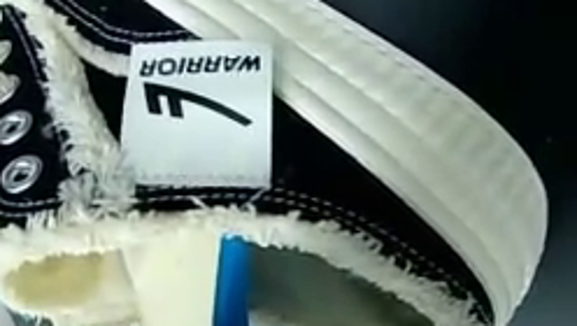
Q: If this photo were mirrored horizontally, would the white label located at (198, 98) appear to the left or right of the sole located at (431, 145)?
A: Right
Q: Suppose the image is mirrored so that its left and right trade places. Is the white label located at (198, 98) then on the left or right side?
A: Right
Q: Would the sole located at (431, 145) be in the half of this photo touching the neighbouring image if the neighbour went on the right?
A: Yes
